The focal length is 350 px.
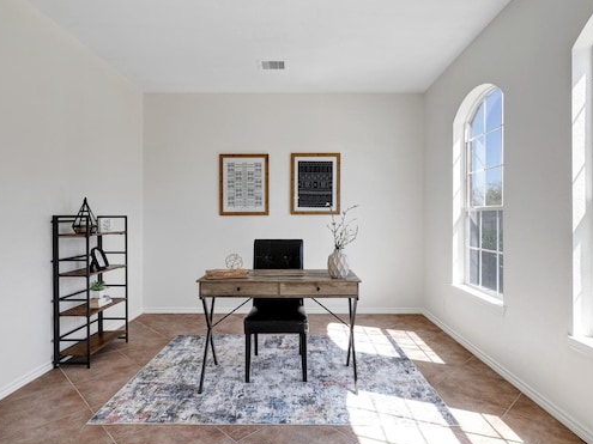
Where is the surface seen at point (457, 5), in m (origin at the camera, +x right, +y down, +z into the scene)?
(1.20, -1.63, 2.59)

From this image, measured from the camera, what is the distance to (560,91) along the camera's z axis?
213 centimetres

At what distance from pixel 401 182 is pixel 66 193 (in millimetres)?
3688

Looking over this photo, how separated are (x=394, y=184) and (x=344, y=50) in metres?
1.84

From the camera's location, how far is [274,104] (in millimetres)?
4421

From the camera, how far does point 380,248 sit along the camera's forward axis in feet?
14.7

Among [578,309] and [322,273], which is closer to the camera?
[578,309]

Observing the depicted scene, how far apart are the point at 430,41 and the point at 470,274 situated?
2256 mm

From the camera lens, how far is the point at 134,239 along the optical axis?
13.9 feet

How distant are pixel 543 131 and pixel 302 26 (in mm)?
1967

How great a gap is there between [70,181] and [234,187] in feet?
6.10

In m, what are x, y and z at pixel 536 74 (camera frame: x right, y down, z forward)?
(1.60, -0.99, 2.33)

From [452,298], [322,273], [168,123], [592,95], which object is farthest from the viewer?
[168,123]

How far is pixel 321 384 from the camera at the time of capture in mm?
2548

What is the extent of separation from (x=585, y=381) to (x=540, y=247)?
31.6 inches

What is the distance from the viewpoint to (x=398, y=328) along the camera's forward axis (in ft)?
12.7

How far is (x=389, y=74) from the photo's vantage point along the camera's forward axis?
3848 millimetres

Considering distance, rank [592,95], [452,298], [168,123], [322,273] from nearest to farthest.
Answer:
[592,95]
[322,273]
[452,298]
[168,123]

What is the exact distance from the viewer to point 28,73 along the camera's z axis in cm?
256

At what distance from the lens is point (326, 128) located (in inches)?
175

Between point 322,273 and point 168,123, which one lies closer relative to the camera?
point 322,273

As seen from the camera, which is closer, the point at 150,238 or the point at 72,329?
the point at 72,329

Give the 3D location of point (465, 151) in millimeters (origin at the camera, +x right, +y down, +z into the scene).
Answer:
(1743, -734, 3597)
